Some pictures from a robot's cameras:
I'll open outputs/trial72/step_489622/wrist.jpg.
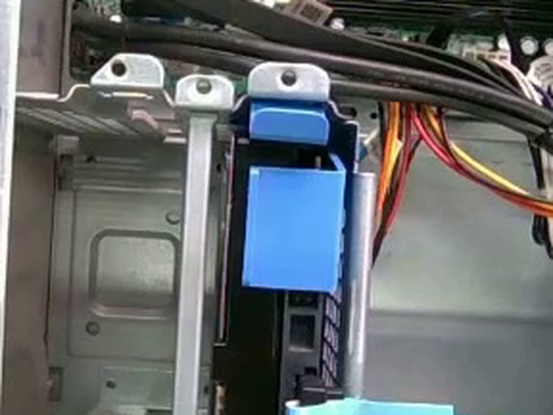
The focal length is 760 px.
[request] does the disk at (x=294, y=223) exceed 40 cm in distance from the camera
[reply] no
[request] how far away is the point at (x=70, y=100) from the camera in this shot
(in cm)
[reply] 16.6
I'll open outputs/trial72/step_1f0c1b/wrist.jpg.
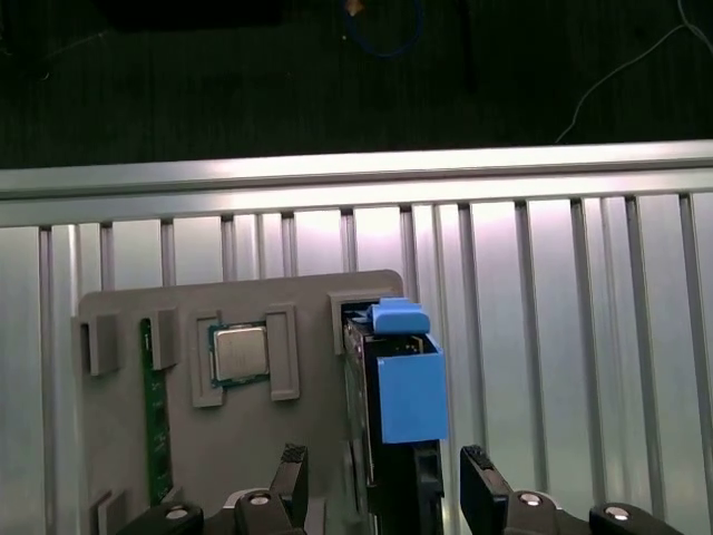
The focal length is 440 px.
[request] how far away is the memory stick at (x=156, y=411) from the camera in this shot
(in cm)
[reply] 25.7
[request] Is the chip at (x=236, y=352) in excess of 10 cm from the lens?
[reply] yes
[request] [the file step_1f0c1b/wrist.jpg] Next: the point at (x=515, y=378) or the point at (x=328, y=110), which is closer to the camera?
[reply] point at (x=515, y=378)
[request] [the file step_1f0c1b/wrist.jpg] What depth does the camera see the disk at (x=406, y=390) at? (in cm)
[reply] 13.3
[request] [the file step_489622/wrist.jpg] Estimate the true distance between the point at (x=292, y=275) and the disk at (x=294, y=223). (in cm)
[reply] 1.1
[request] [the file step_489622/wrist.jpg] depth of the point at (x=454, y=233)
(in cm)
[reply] 32.8
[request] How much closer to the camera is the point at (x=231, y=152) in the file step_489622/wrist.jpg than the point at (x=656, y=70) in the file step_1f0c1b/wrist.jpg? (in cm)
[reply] 102.2
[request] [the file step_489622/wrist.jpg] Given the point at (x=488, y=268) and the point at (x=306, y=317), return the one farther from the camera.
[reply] point at (x=488, y=268)
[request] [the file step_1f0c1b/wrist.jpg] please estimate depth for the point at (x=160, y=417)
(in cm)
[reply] 26.1
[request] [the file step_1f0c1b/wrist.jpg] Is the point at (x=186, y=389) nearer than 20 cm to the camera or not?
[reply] no
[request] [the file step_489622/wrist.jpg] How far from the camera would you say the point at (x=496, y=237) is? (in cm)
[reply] 33.0
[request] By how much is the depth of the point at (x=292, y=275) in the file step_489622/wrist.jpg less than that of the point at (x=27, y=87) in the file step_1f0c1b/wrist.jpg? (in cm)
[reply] 92.9
